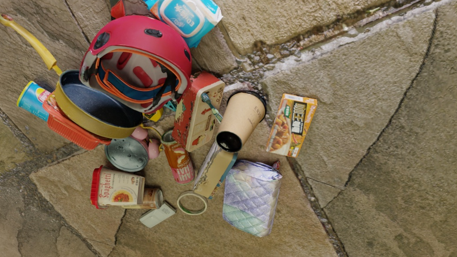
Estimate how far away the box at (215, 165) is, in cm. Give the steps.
Opposite edges: (224, 150), (200, 195)
Physical size ≈ 12.6 cm
Apparent size = √((224 − 200)² + (195 − 150)²) = 51 px
Focal length ≈ 410 px
Distance = focal length × physical size ÷ apparent size = 410 × 12.6 ÷ 51 = 101.3 cm
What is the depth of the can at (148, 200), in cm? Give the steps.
Opposite edges: (122, 206), (161, 206)
Physical size ≈ 11.1 cm
Apparent size = 161 − 122 = 39 px
Distance = focal length × physical size ÷ apparent size = 410 × 11.1 ÷ 39 = 116.7 cm
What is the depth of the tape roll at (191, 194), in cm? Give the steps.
Opposite edges: (176, 202), (207, 202)
Physical size ≈ 8.8 cm
Apparent size = 207 − 176 = 31 px
Distance = focal length × physical size ÷ apparent size = 410 × 8.8 ÷ 31 = 116.4 cm
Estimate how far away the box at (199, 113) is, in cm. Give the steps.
Opposite edges: (207, 72), (188, 152)
Physical size ≈ 18.3 cm
Apparent size = √((207 − 188)² + (152 − 72)²) = 82 px
Distance = focal length × physical size ÷ apparent size = 410 × 18.3 ÷ 82 = 91.5 cm
